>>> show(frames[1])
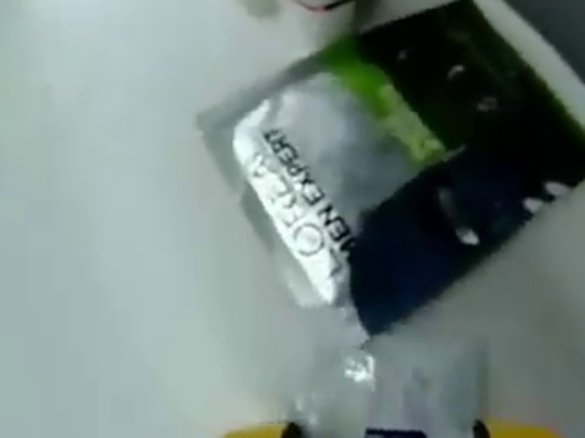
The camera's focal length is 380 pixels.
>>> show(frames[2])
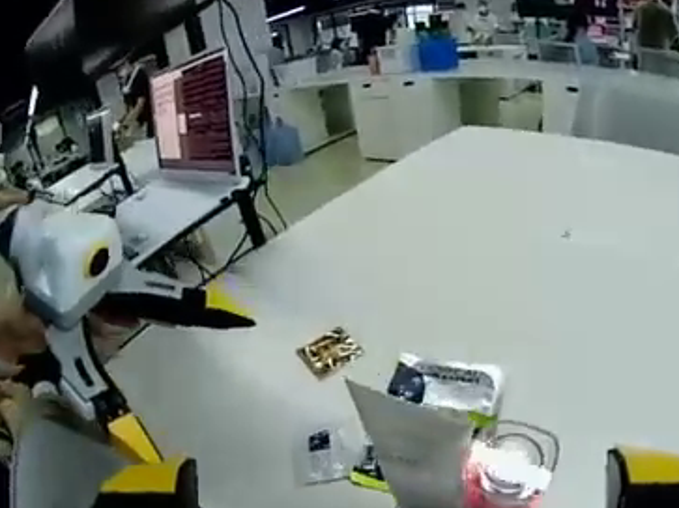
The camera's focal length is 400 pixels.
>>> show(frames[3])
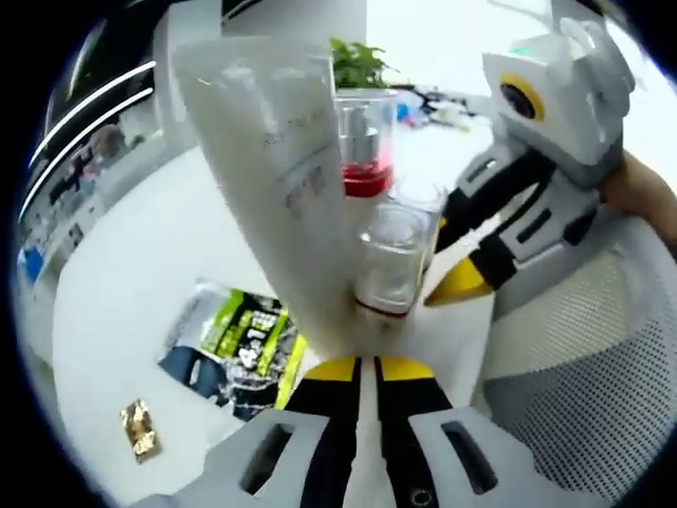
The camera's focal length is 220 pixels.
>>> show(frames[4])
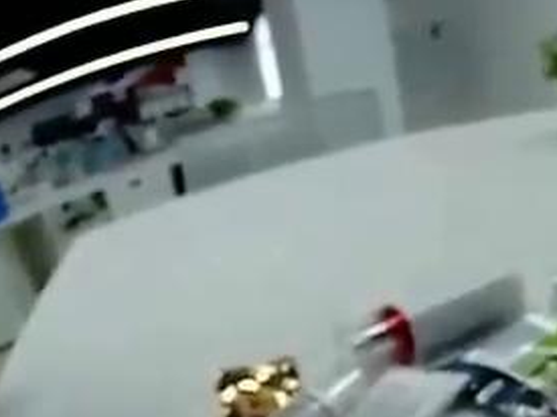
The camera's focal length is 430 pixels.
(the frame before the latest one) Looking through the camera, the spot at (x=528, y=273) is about 18.6 cm away.
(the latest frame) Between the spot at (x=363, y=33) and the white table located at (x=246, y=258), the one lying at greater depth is the spot at (x=363, y=33).
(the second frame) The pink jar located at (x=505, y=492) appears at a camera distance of 13.9 cm.
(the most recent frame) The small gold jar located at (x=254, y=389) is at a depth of 28.1 cm.
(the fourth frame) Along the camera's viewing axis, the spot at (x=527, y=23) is 222.4 cm out.
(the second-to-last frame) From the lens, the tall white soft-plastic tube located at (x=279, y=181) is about 5.0 cm away.
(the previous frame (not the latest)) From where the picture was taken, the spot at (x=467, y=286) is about 11.9 cm away.
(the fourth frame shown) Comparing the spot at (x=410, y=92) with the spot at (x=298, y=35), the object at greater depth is the spot at (x=410, y=92).
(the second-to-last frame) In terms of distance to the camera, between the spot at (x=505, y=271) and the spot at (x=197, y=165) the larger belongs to the spot at (x=197, y=165).
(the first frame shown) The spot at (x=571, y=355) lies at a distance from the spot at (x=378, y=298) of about 8.3 cm.
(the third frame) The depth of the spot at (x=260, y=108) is 3.7 cm.
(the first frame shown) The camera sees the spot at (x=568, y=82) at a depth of 15.1 cm.
